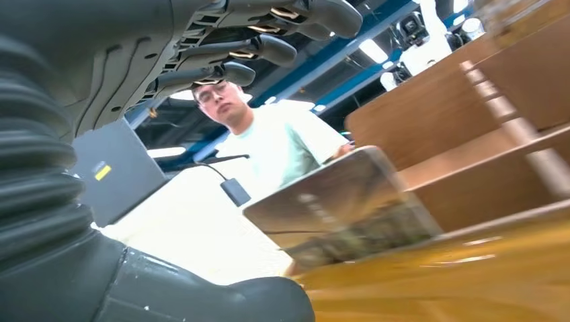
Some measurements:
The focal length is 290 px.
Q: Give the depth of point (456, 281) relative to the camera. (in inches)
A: 3 in.
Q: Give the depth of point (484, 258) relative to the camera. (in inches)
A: 3 in.
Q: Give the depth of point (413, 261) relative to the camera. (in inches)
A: 3 in.
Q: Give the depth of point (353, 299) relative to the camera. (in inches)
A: 4 in.
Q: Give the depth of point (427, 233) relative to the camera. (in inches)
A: 3 in.
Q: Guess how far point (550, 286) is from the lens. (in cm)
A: 6 cm.
